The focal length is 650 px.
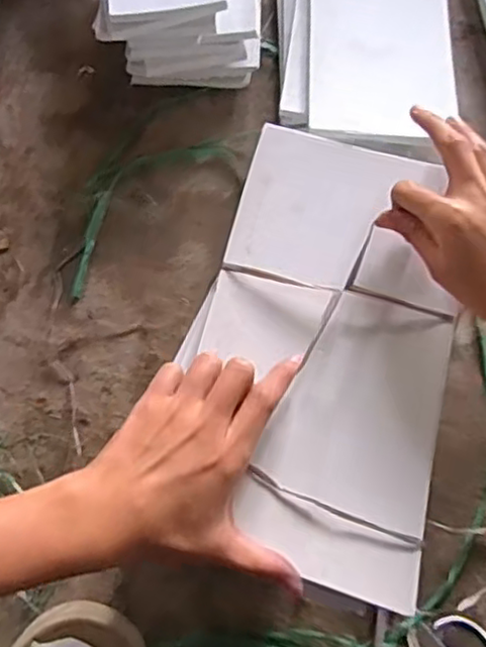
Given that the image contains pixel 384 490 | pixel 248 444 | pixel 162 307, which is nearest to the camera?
pixel 248 444

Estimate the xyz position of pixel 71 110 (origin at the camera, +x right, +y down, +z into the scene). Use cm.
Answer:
(-21.0, -26.1, 75.0)

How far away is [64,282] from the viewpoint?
68.2 cm

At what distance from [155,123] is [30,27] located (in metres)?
0.233

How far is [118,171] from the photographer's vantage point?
0.724m

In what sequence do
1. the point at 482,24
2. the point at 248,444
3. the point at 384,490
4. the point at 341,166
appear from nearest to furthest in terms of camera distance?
the point at 248,444 → the point at 384,490 → the point at 341,166 → the point at 482,24

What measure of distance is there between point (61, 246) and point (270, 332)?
1.172 ft

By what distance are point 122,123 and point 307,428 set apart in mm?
481

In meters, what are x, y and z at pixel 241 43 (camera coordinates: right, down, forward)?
(-0.001, -0.321, 0.720)

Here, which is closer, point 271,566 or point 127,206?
point 271,566

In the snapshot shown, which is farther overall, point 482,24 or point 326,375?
point 482,24

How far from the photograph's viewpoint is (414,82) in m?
0.698

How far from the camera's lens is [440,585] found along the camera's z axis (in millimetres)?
632

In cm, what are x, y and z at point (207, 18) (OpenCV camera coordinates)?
(-3.8, -33.0, 67.0)

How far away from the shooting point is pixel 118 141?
73.9 centimetres

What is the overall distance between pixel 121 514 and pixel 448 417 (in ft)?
1.389

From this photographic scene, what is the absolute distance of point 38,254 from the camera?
692 mm

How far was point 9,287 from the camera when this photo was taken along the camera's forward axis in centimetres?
67.7

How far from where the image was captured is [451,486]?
0.660 meters

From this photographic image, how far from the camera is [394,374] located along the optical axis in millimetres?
436

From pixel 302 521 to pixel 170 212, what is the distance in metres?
0.408

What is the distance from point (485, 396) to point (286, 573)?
376 millimetres

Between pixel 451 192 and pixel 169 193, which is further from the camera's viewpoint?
pixel 169 193
